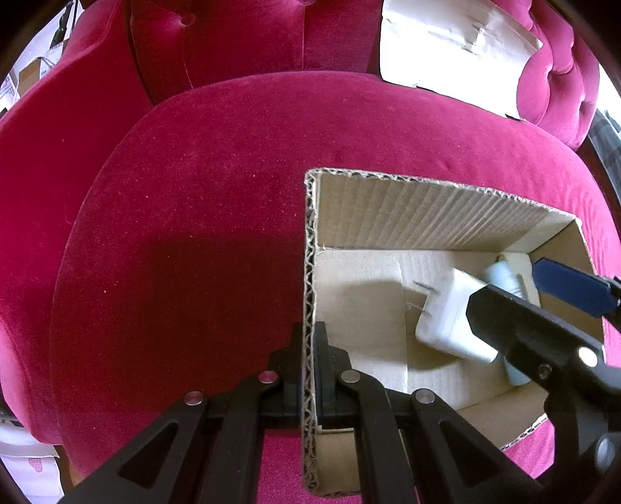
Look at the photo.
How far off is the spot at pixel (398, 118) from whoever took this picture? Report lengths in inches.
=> 9.7 in.
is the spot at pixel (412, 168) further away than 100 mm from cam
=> Yes.
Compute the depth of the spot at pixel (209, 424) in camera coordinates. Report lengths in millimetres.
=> 64 mm.
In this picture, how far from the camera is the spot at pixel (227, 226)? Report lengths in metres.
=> 0.191 m.
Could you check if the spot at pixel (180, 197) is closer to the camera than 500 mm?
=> Yes.
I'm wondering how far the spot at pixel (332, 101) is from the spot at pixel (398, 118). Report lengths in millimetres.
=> 90 mm.
